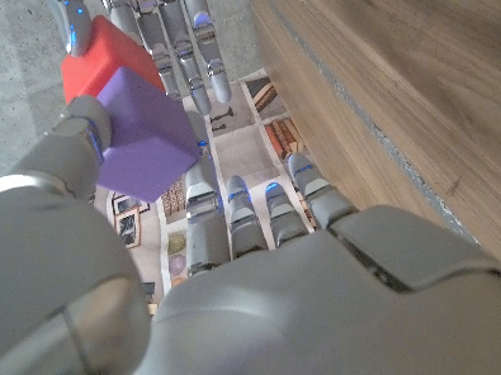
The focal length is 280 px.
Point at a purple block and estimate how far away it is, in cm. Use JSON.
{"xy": [151, 153], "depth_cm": 13.5}
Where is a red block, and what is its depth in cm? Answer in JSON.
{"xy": [114, 52], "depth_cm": 14.9}
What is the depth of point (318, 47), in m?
0.422
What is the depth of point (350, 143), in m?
0.417
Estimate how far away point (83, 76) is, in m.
0.150
